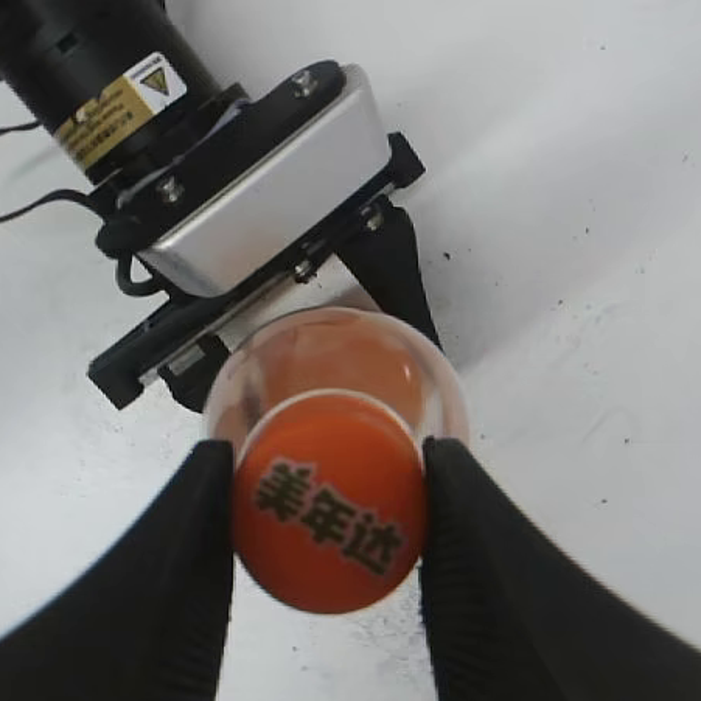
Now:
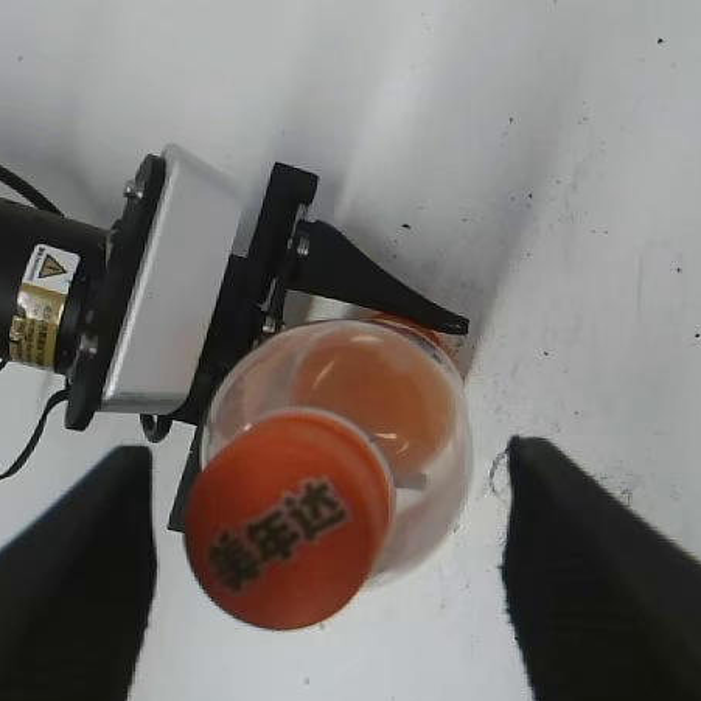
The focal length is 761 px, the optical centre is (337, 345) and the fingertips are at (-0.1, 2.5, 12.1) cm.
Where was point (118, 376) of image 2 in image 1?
[182, 238]
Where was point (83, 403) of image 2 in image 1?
[129, 237]
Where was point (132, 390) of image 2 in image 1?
[185, 258]
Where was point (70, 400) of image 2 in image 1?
[107, 220]
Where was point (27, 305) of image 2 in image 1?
[111, 98]
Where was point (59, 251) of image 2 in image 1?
[173, 71]
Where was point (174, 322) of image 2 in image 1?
[261, 226]
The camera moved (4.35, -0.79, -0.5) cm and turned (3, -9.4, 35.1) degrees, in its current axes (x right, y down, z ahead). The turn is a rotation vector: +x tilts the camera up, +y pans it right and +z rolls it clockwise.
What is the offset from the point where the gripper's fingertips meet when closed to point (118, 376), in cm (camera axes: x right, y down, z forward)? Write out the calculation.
Match in image 1: (182, 238)
Lens distortion: small
With the camera's turn undone = (182, 238) rotated by (-3, 9.4, -35.1) degrees = (281, 347)
Shift in x = 281 − 118 = 163 px
Pixels from centre = 281 − 337 = -56 px
Depth = (focal length × move right − pixels from centre × move ahead) / shift = (761 × 4.35 − (-56) × (-0.5)) / 163 = (3310.35 − 28) / 163 = 3282.35 / 163 = 20.1 cm
Right of the camera = (x − centre x) × depth / focal length = (118 − 337) × 20.1 / 761 = -5.8 cm
Down from the camera = (y − centre y) × depth / focal length = (376 − 345) × 20.1 / 761 = 0.8 cm
Offset = (right, down, depth) − fingertips = (-5.8, 0.8, 20.1) − (-0.1, 2.5, 12.1) = (-5.7, -1.7, 8.0) cm
Would the fingertips close on that exact spot? no
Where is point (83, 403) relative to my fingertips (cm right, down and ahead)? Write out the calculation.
Match in image 1: (129, 237)
Lens distortion: small
With the camera's turn undone = (129, 237) rotated by (-3, 9.4, -35.1) degrees = (240, 376)
Shift in x = 240 − 83 = 157 px
Pixels from centre = 240 − 337 = -97 px
Depth = (focal length × move right − pixels from centre × move ahead) / shift = (761 × 4.35 − (-97) × (-0.5)) / 157 = (3310.35 − 48.5) / 157 = 3261.85 / 157 = 20.8 cm
Right of the camera = (x − centre x) × depth / focal length = (83 − 337) × 20.8 / 761 = -6.9 cm
Down from the camera = (y − centre y) × depth / focal length = (403 − 345) × 20.8 / 761 = 1.6 cm
Offset = (right, down, depth) − fingertips = (-6.9, 1.6, 20.8) − (-0.1, 2.5, 12.1) = (-6.8, -0.9, 8.7) cm
Would the fingertips close on that exact spot? no
